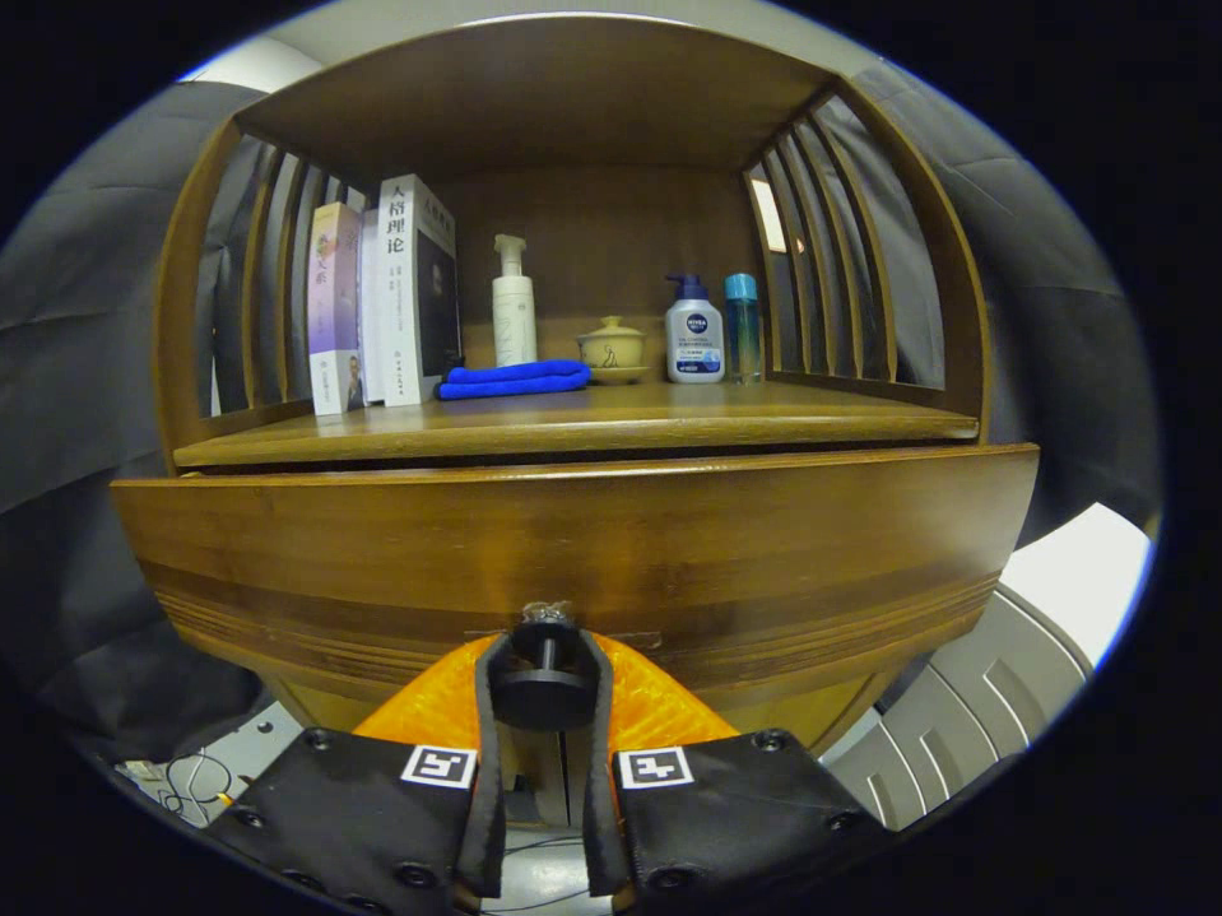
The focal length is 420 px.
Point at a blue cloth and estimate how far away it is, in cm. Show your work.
Position in the image: (553, 373)
Edges: (440, 384), (589, 373)
Span in the image = √((589 - 440)² + (384 - 373)²) = 149 px
True span ≈ 13.2 cm
Depth = focal length · true span / span in the image = 420 · 13.2 / 149 = 37.2 cm
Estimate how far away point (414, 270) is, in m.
0.314
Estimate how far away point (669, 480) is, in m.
0.131
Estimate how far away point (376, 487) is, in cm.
13.9
